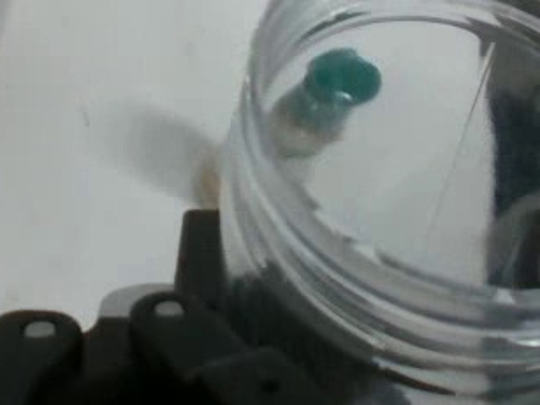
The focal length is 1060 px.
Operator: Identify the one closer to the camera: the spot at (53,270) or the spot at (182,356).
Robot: spot at (182,356)
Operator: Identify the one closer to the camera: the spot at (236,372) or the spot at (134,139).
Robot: spot at (236,372)
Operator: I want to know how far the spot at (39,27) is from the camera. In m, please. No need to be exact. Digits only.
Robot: 0.48
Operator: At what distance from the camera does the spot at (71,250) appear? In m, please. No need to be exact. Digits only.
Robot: 0.44
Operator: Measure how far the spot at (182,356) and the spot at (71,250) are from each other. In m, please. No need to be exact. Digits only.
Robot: 0.31
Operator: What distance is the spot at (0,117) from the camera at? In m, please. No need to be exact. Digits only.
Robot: 0.45
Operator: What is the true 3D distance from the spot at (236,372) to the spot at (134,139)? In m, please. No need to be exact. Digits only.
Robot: 0.36
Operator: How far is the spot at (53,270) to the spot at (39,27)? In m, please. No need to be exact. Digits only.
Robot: 0.12
